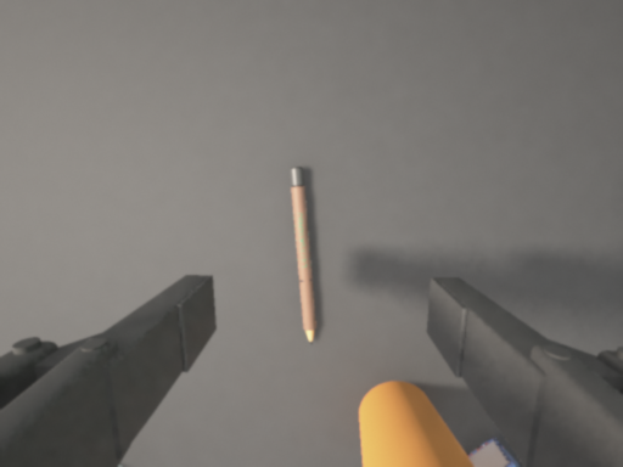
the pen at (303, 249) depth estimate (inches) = 7
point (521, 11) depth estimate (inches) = 7
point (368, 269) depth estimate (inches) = 8
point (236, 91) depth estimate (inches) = 7
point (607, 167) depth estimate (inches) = 7
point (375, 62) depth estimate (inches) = 7
